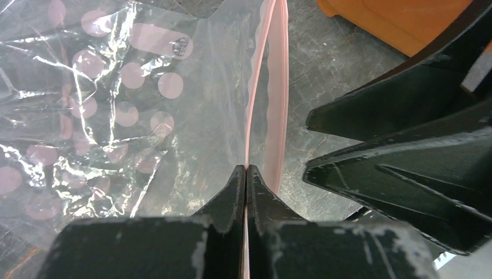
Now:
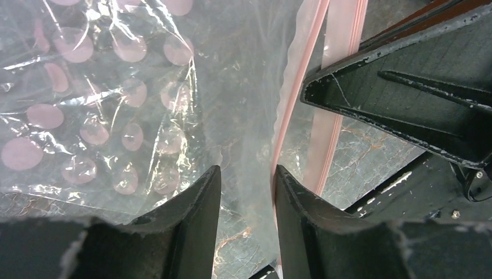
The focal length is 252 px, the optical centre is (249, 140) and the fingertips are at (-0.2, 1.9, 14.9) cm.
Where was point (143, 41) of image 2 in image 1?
[136, 112]
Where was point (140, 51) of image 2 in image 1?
[132, 119]
